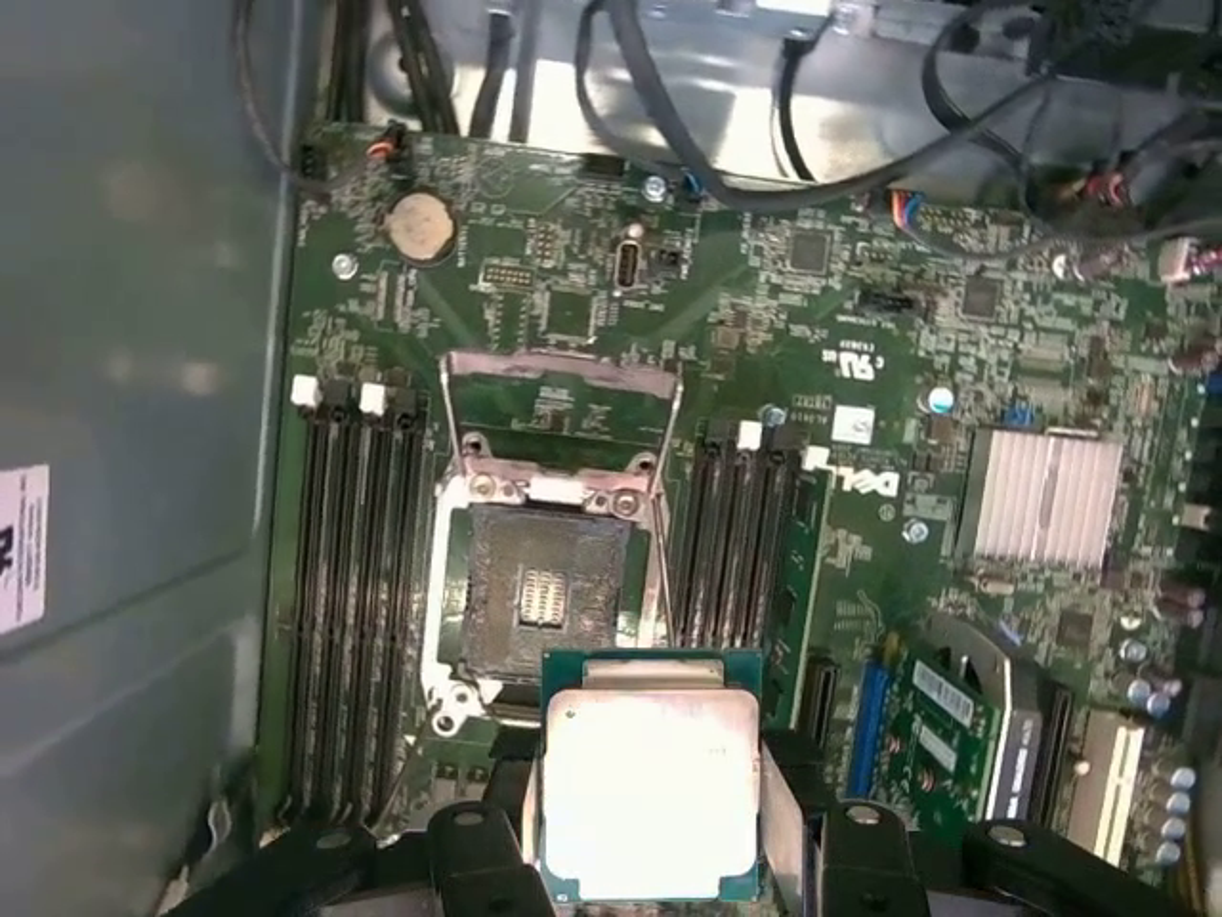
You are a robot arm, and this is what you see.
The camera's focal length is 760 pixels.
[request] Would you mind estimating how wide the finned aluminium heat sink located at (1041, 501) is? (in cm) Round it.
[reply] roughly 5 cm
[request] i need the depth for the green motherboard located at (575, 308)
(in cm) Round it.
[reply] roughly 24 cm
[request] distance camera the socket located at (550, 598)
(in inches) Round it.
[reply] roughly 10 in
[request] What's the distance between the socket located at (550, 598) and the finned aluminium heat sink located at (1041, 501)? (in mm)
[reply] roughly 163 mm
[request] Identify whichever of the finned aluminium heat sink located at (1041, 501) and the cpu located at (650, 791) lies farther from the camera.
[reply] the finned aluminium heat sink
